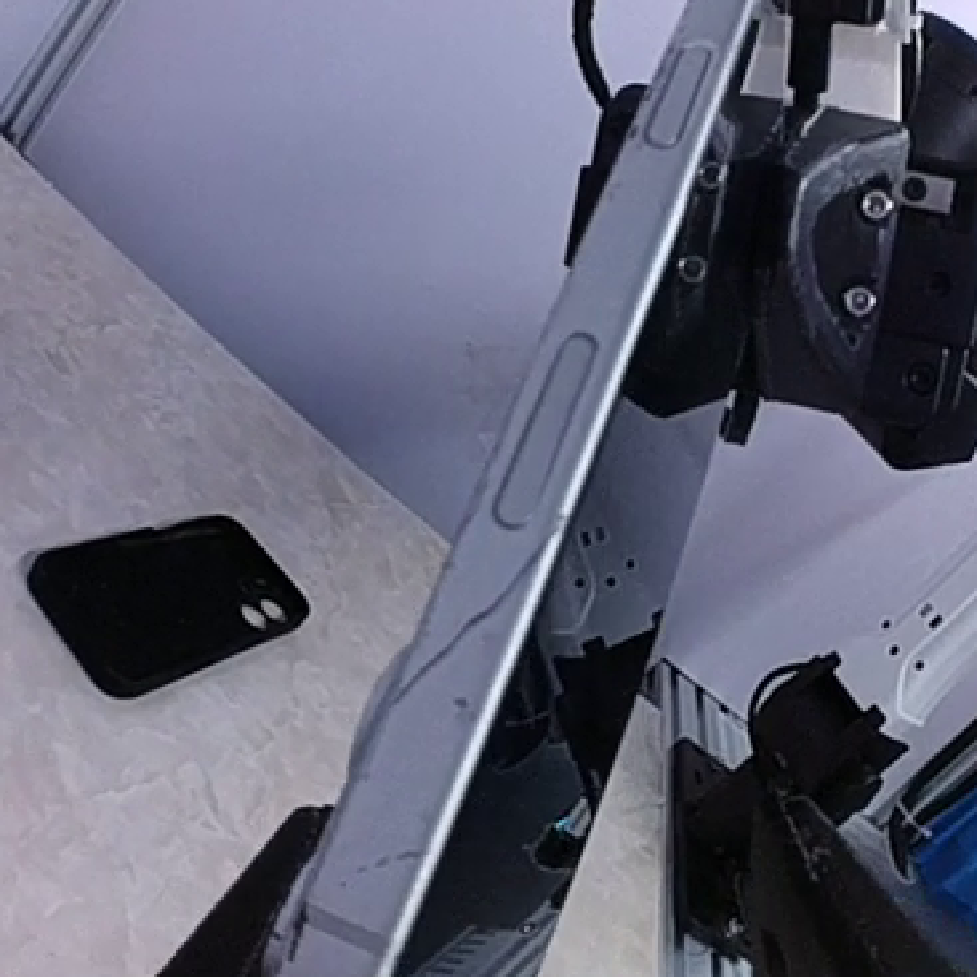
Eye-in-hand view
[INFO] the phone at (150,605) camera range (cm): 39.9
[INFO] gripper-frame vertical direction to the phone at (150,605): down
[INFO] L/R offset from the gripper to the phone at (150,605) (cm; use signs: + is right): -17.9
